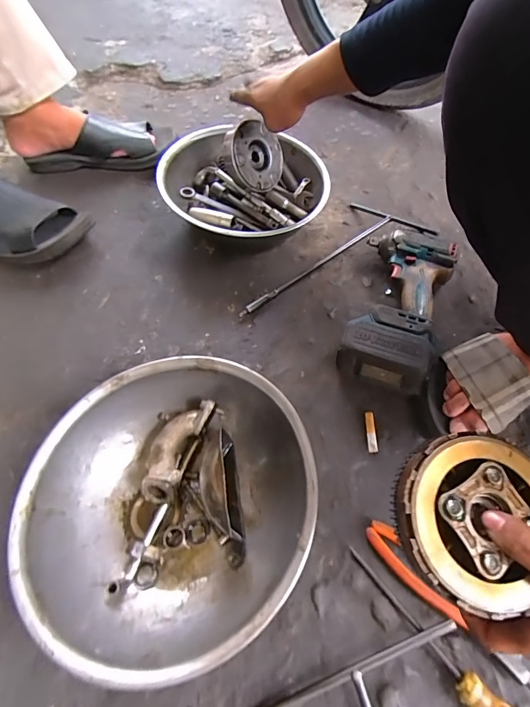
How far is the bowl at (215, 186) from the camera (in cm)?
64.3
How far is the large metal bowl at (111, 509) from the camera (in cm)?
38.3
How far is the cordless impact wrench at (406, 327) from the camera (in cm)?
54.5
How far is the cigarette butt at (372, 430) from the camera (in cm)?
48.0
